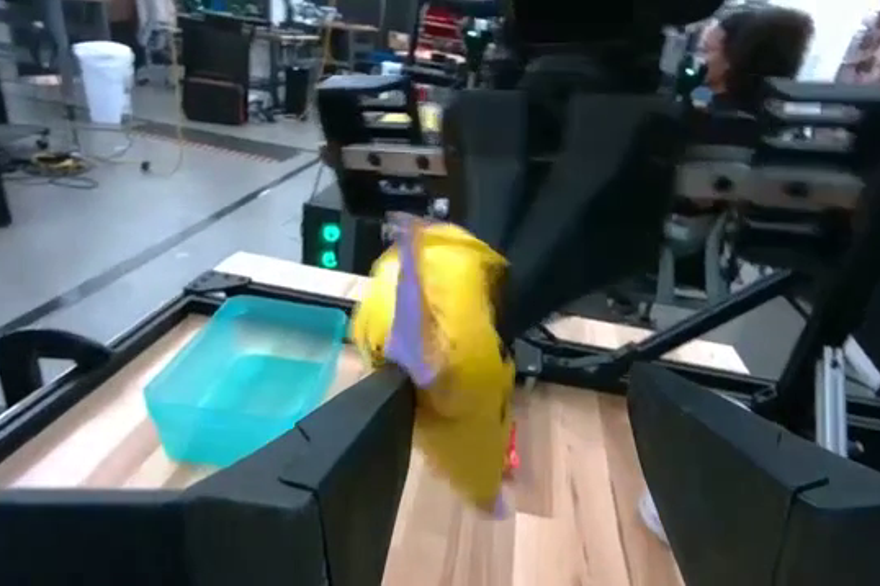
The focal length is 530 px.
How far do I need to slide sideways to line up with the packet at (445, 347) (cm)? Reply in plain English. I'd say 1.7 cm to the left.
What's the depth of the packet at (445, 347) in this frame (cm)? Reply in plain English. It's roughly 10.3 cm from the lens.
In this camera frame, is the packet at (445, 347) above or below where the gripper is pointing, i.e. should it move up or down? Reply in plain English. Camera frame says up.
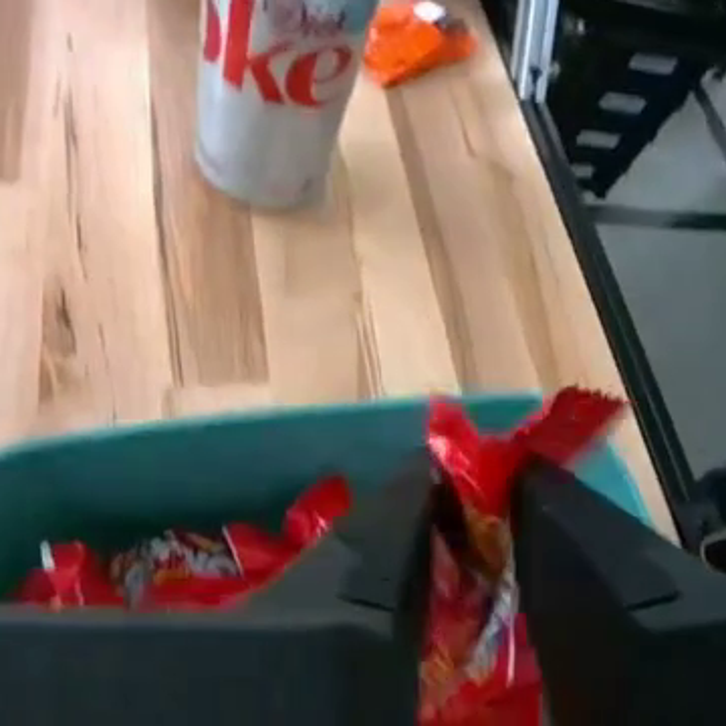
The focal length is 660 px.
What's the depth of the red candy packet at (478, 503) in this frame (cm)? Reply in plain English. It's roughly 9.9 cm from the lens.
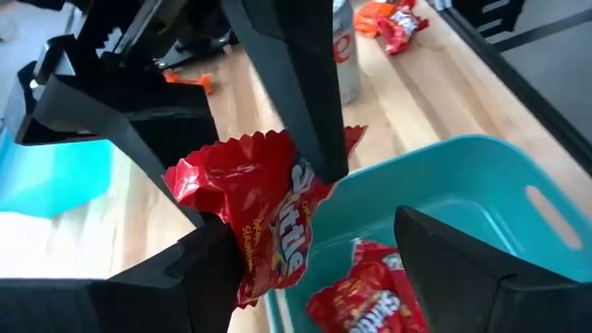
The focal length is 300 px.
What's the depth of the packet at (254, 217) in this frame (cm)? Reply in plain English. It's roughly 8.8 cm from the lens.
